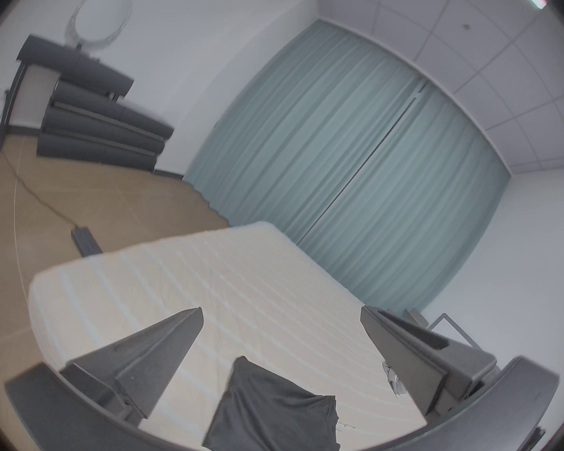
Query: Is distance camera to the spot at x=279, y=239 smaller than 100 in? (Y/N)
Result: Y
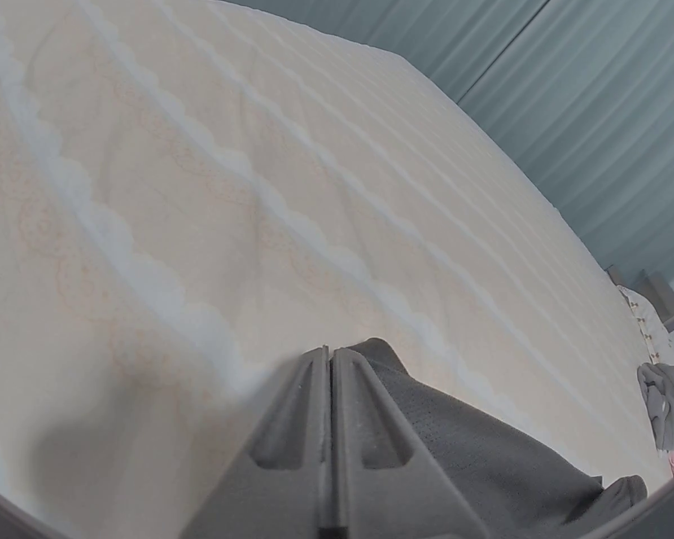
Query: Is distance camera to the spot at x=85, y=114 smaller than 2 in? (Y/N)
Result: N
